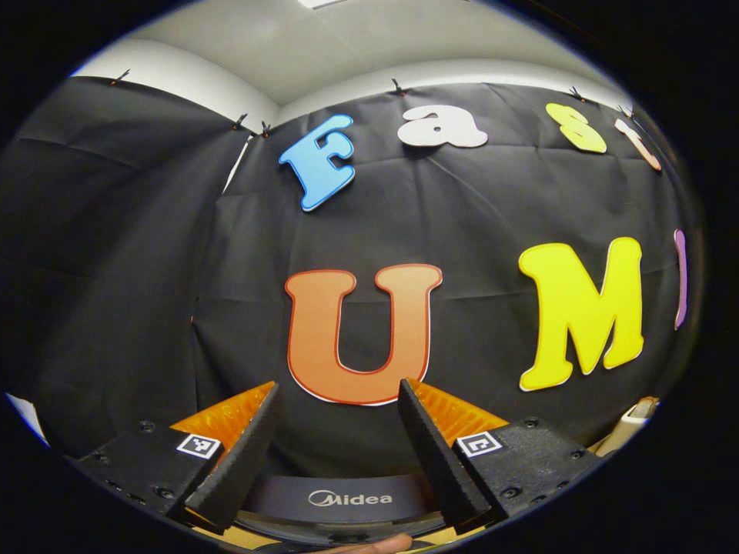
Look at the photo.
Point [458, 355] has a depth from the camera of 35.3 centimeters.
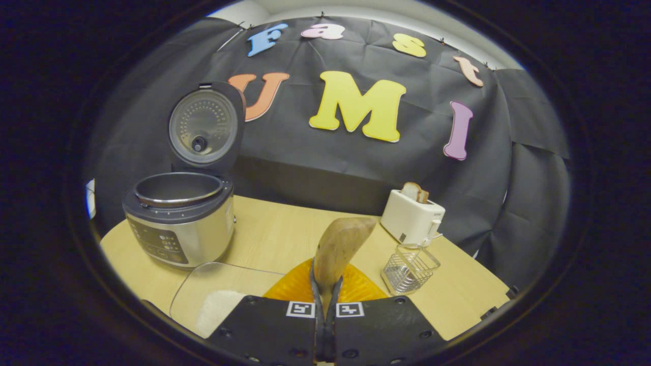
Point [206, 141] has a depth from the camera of 33.0 centimeters.
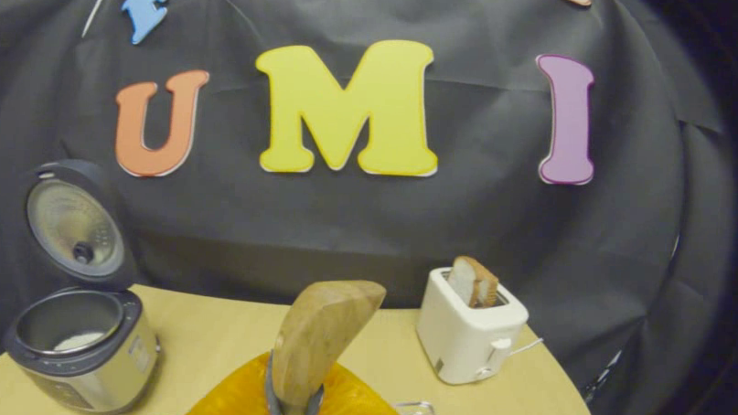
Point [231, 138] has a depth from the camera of 61.1 centimeters.
